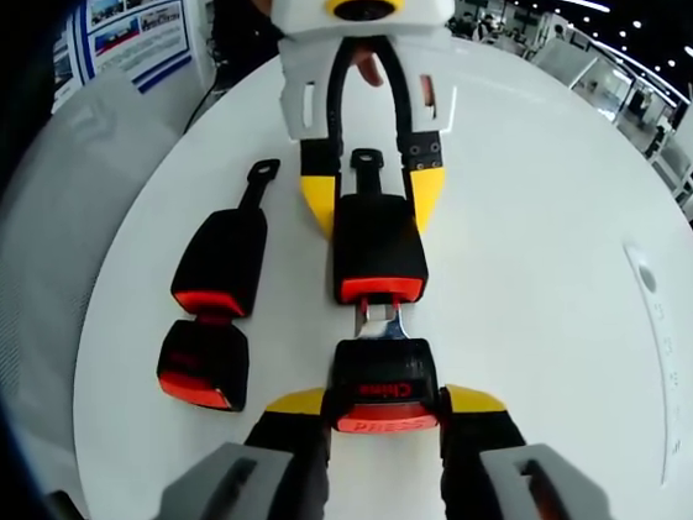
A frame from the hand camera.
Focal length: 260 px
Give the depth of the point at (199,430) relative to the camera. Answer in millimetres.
113 millimetres or so.

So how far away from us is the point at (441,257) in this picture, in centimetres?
Roughly 17.2 centimetres.

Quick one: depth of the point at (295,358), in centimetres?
Maybe 13.8 centimetres.

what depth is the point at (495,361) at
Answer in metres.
Close to 0.131 metres.

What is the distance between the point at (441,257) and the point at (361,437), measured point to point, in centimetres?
Roughly 12.6 centimetres.

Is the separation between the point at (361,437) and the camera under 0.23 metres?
Yes

